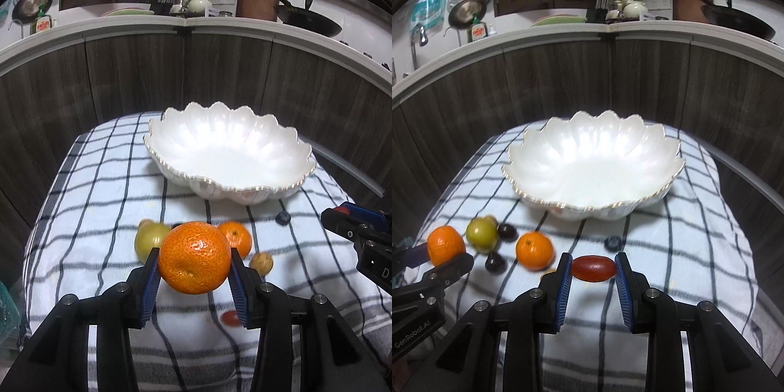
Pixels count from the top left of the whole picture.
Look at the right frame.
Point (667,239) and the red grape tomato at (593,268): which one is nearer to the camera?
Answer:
The red grape tomato at (593,268).
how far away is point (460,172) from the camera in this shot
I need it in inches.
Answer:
14.7 in.
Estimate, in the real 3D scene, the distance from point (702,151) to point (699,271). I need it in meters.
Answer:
0.309 m.
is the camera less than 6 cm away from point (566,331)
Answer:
Nope.
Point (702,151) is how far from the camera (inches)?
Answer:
14.6 in.
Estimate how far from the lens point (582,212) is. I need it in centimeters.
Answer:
19.5 cm.
